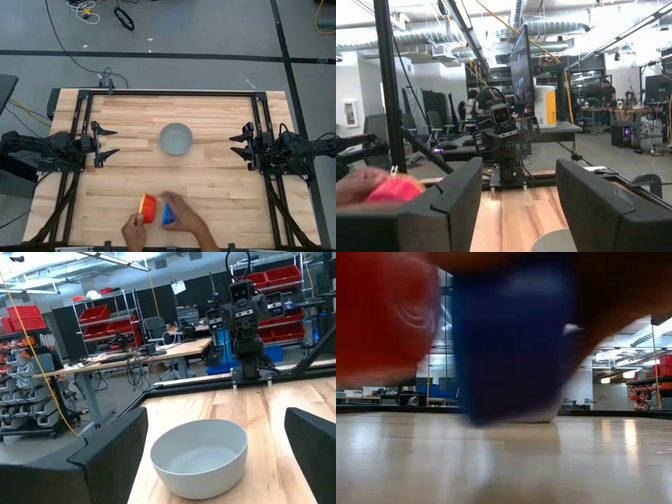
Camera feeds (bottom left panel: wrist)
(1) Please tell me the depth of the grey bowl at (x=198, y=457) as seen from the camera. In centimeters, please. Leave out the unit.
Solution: 44.0
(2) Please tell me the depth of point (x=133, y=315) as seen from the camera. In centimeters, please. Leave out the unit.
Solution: 361.8
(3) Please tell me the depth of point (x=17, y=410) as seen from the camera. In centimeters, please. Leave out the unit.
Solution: 271.6
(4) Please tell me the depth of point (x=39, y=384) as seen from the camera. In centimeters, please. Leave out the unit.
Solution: 263.5
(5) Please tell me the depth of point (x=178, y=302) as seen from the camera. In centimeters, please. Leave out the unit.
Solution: 392.7
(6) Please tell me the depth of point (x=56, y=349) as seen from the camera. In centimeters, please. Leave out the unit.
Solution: 266.2
